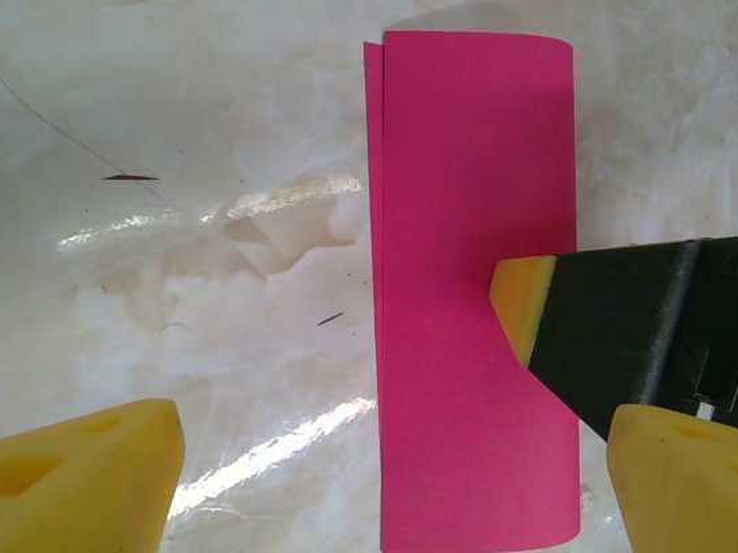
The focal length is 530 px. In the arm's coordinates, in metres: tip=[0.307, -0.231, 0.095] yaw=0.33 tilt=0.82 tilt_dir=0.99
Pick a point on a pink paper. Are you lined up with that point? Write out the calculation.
Pink paper: at (471, 116)
Spot straight below the gripper: (220, 353)
Error right in the picture ~ 0.097 m
Error up in the picture ~ 0.083 m
Picture right, in the arm's axes = (cos(yaw), sin(yaw)) = (cos(0.33), sin(0.33)) = (0.946, 0.324)
Picture up, in the arm's axes = (-sin(yaw), cos(yaw)) = (-0.324, 0.946)
Move = error right * picture right + error up * picture up = 0.097 * (0.946, 0.324) + 0.083 * (-0.324, 0.946) = (0.065, 0.110) m
Goal = tip + move = (0.307, -0.231) + (0.065, 0.110) = (0.372, -0.121) m
Distance to move = sqrt(0.065**2 + 0.110**2) = 0.128 m
Lined up (within 0.02 m)? 0.128 >= 0.02, so no
